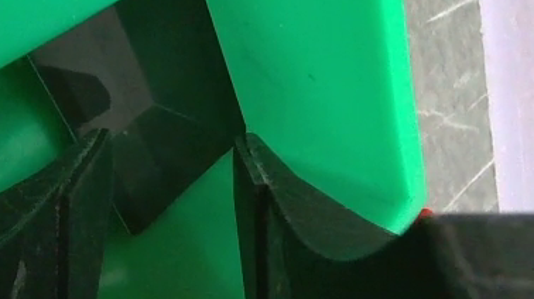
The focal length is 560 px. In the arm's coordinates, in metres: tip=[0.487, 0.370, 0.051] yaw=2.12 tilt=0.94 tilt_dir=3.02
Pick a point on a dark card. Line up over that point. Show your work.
Dark card: pixel (141, 113)
Spot straight below the gripper: (126, 115)
Error right in the image ≈ 0.006 m
Error up in the image ≈ 0.000 m
Image right, in the arm's axes = (cos(yaw), sin(yaw)) = (cos(2.12), sin(2.12)) = (-0.522, 0.853)
Image up, in the arm's axes = (-sin(yaw), cos(yaw)) = (-0.853, -0.522)
Move = error right · image right + error up · image up = 0.006 · (-0.522, 0.853) + 0.000 · (-0.853, -0.522) = (-0.003, 0.005) m
Target = tip + move = (0.487, 0.370) + (-0.003, 0.005) = (0.484, 0.375) m
Distance to move = √((-0.003)² + 0.005²) = 0.006 m
Lined up before the move (within 0.02 m)? 0.006 < 0.02, so yes
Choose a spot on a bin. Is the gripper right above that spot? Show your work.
Bin: pixel (325, 23)
Spot straight below the gripper: (126, 115)
Error right in the image ≈ 0.030 m
Error up in the image ≈ 0.031 m
Image right, in the arm's axes = (cos(yaw), sin(yaw)) = (cos(2.12), sin(2.12)) = (-0.522, 0.853)
Image up, in the arm's axes = (-sin(yaw), cos(yaw)) = (-0.853, -0.522)
Move = error right · image right + error up · image up = 0.030 · (-0.522, 0.853) + 0.031 · (-0.853, -0.522) = (-0.042, 0.009) m
Target = tip + move = (0.487, 0.370) + (-0.042, 0.009) = (0.445, 0.379) m
Distance to move = √((-0.042)² + 0.009²) = 0.043 m
Lined up (within 0.02 m)? 0.043 ≥ 0.02, so no
